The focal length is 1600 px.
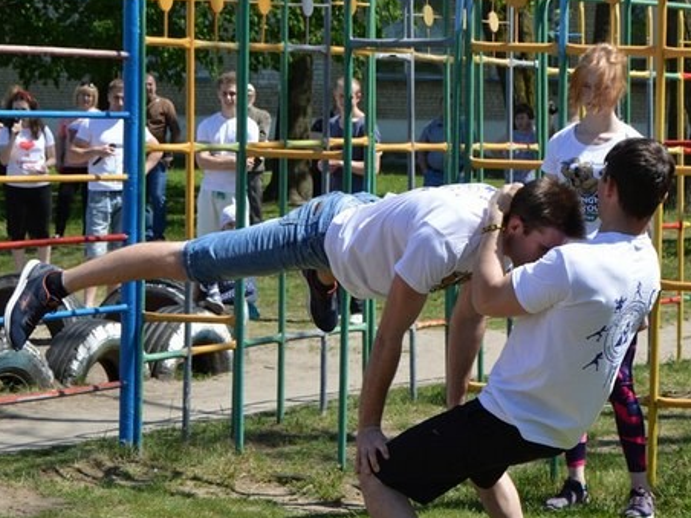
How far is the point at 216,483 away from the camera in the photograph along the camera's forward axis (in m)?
7.12

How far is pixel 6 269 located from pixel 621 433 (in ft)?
31.9

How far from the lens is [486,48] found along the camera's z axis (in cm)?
694

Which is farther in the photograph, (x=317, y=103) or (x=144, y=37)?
(x=317, y=103)

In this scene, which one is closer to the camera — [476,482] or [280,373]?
[476,482]

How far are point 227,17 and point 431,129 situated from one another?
5128 millimetres

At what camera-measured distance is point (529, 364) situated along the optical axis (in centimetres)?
457

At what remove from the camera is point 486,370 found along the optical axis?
34.1ft

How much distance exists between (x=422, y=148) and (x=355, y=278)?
10.4 feet

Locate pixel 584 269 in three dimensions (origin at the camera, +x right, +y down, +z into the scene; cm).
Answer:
(67, 3, 448)

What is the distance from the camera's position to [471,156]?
713cm

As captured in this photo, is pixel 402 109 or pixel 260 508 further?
pixel 402 109

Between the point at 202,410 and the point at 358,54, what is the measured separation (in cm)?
220

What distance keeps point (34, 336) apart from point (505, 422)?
6904 mm

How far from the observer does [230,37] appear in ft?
78.6

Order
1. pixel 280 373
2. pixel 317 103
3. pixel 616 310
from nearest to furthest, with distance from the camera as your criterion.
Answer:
pixel 616 310 → pixel 280 373 → pixel 317 103

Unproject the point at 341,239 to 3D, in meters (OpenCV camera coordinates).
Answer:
(-0.01, -0.07, 5.32)

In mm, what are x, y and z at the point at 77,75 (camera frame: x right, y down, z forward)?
(-4040, -2764, 24357)

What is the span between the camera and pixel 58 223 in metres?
15.6

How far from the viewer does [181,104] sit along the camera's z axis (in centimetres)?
3843

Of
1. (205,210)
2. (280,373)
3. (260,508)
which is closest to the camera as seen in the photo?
(260,508)

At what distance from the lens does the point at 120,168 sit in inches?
481

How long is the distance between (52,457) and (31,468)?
269 mm
